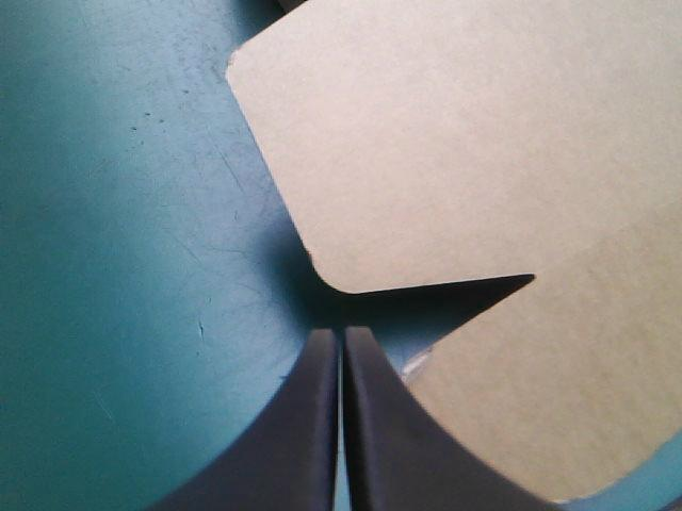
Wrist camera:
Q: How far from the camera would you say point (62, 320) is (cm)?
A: That's 26.3 centimeters.
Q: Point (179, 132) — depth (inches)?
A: It's roughly 12.8 inches from the lens.
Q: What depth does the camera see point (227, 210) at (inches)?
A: 11.9 inches from the camera.
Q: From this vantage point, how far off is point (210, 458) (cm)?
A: 24.2 centimeters or so.
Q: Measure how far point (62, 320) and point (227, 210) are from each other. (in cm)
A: I get 10.0 centimeters.
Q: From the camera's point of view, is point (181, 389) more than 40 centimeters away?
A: nope
